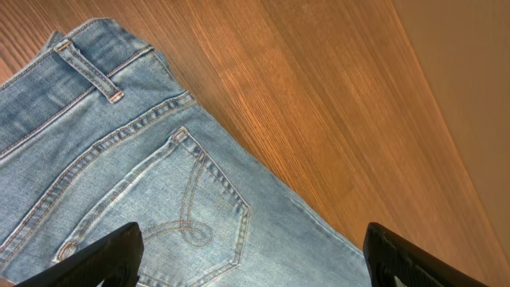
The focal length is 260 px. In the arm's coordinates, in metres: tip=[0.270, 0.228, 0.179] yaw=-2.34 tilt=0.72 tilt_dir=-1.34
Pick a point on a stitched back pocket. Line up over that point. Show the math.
Stitched back pocket: pixel (176, 194)
Spot straight below the gripper: (174, 197)
Gap right in the image ≈ 0.002 m
Gap up in the image ≈ 0.002 m
Image right, in the arm's axes = (cos(yaw), sin(yaw)) = (cos(-2.34), sin(-2.34)) = (-0.696, -0.718)
Image up, in the arm's axes = (-sin(yaw), cos(yaw)) = (0.718, -0.696)
Move = gap right · image right + gap up · image up = 0.002 · (-0.696, -0.718) + 0.002 · (0.718, -0.696) = (0.000, -0.003) m
New position = tip + move = (0.270, 0.228) + (0.000, -0.003) = (0.270, 0.225) m
Distance to move = √(0.000² + (-0.003)²) = 0.003 m
Lined up before moving (within 0.02 m)? 0.003 < 0.02, so yes
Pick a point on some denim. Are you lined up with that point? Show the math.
Denim: pixel (119, 155)
Spot straight below the gripper: (174, 197)
Gap right in the image ≈ -0.055 m
Gap up in the image ≈ 0.040 m
Image right, in the arm's axes = (cos(yaw), sin(yaw)) = (cos(-2.34), sin(-2.34)) = (-0.696, -0.718)
Image up, in the arm's axes = (-sin(yaw), cos(yaw)) = (0.718, -0.696)
Move = gap right · image right + gap up · image up = -0.055 · (-0.696, -0.718) + 0.040 · (0.718, -0.696) = (0.067, 0.012) m
New position = tip + move = (0.270, 0.228) + (0.067, 0.012) = (0.337, 0.240) m
Distance to move = √(0.067² + 0.012²) = 0.068 m
Lined up (within 0.02 m)? 0.068 ≥ 0.02, so no
